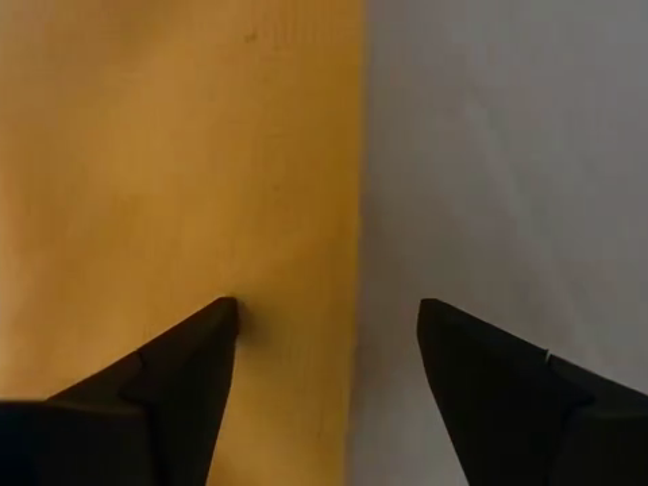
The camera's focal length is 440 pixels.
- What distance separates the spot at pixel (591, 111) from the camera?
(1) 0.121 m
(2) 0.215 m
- 1
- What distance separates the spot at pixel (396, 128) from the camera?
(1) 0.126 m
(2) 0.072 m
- 1
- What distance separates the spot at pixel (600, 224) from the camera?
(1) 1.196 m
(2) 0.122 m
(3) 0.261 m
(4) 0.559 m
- 2
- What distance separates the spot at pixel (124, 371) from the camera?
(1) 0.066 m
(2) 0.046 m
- 1
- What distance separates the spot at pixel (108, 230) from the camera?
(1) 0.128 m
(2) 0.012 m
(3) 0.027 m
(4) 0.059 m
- 1
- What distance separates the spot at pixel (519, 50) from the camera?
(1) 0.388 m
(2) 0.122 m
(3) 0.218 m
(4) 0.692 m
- 2
